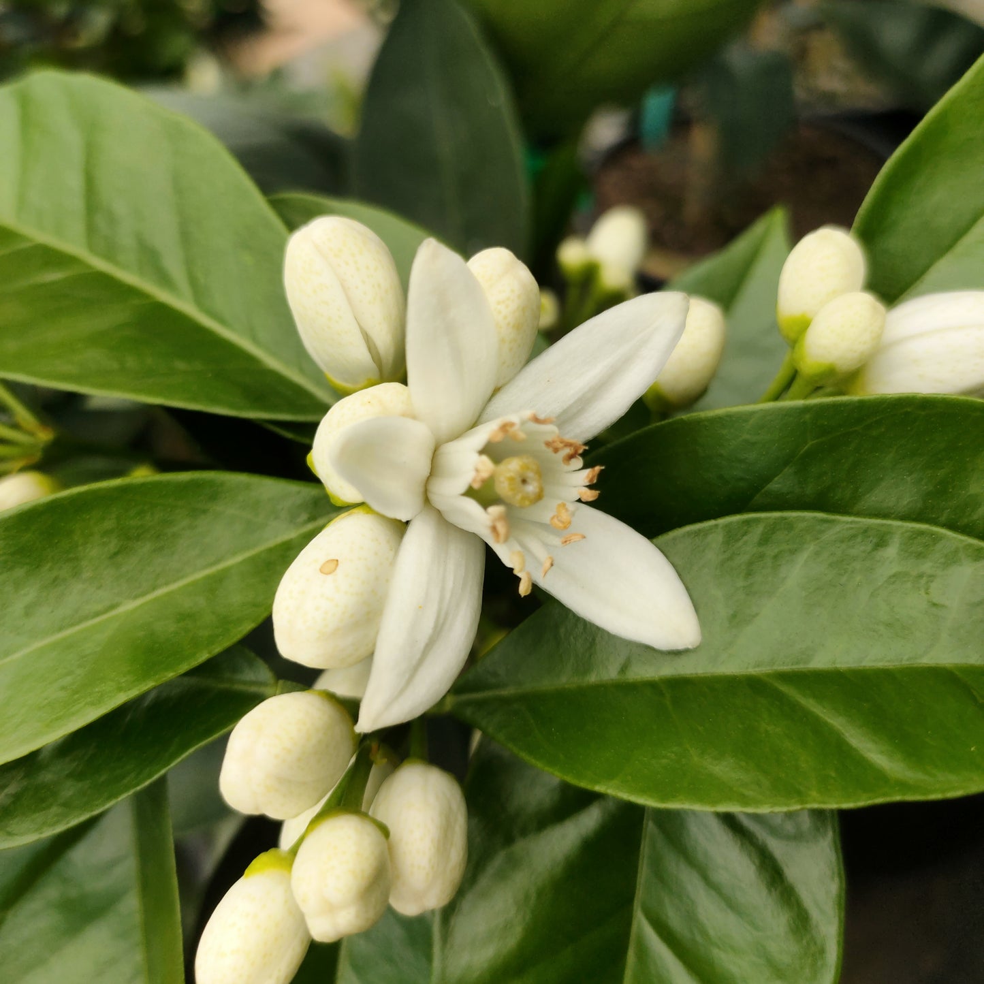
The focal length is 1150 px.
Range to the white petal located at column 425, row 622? about 3.3 inches
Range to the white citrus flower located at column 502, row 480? about 3.6 inches
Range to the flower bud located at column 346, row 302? about 3.7 inches
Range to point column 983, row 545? about 3.3 inches
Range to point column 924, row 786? about 3.2 inches
